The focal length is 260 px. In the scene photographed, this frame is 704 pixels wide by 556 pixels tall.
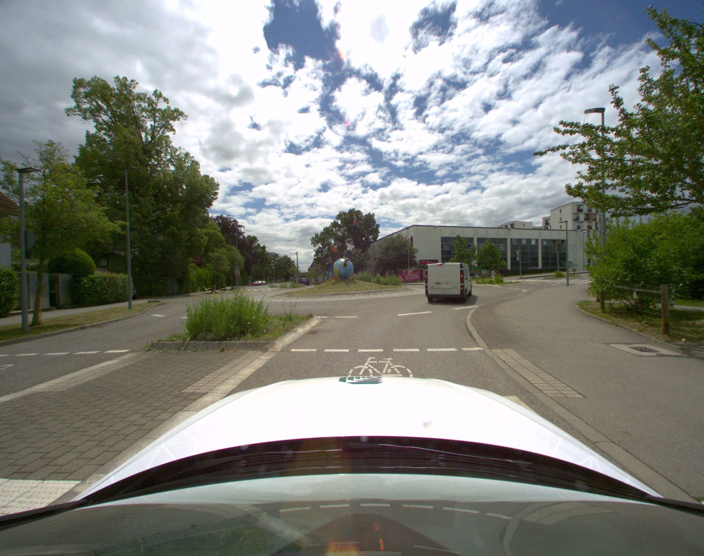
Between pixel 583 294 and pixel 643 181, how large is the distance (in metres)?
8.86

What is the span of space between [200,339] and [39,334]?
20.0 ft

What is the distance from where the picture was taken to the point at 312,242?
58013mm

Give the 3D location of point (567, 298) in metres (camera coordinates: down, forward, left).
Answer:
(0.95, 11.41, -9.12)

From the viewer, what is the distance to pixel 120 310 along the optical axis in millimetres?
14365

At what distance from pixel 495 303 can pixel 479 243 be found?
45.6m

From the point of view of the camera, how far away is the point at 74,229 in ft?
33.4

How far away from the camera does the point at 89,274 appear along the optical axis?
1754 centimetres

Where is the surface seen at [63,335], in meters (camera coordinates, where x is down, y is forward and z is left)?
(1.81, 8.14, 9.08)

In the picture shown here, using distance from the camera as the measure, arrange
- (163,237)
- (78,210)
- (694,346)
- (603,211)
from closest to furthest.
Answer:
(694,346) → (603,211) → (78,210) → (163,237)

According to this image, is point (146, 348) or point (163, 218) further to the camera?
point (163, 218)

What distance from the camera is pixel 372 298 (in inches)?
610

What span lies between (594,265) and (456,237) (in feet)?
143

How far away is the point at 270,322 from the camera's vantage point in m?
8.09

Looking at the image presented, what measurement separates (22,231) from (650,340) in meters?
17.4

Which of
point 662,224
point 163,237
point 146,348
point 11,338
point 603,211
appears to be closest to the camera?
point 146,348

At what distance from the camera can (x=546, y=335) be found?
5.73m

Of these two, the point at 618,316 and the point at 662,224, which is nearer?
the point at 618,316

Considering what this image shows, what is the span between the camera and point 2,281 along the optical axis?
39.4 ft

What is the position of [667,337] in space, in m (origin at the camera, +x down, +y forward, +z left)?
(1.18, 5.16, -6.08)

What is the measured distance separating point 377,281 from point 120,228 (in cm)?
1899

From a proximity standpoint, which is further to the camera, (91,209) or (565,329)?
(91,209)

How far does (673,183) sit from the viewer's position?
6858 mm
